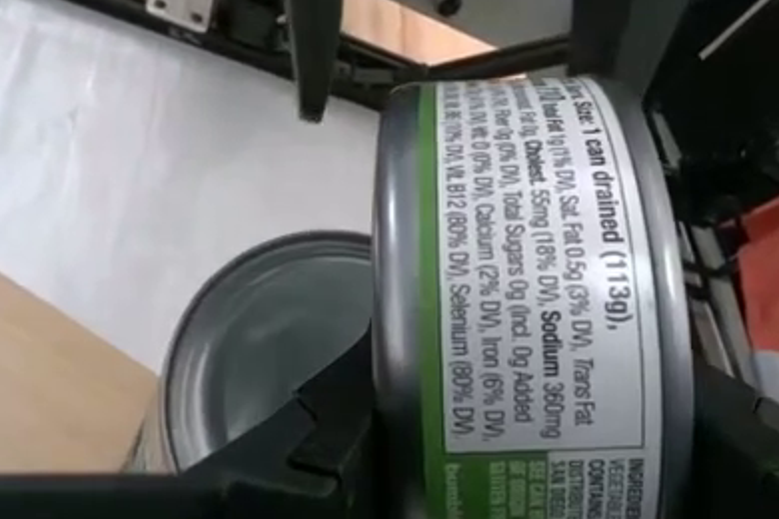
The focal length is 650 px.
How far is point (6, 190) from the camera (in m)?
0.42
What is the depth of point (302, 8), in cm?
11.4
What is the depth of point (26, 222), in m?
0.42
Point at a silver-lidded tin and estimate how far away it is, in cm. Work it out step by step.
Location: (536, 358)
Edge pixels: (374, 332), (688, 332)
Span in the image = 688 − 374 = 314 px
Physical span ≈ 3.4 cm
Distance from the camera = focal length × physical span / span in the image = 650 × 3.4 / 314 = 7.0 cm
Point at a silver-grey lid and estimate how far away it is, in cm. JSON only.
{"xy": [282, 308], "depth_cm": 13.0}
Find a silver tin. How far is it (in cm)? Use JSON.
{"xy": [398, 206], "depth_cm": 7.7}
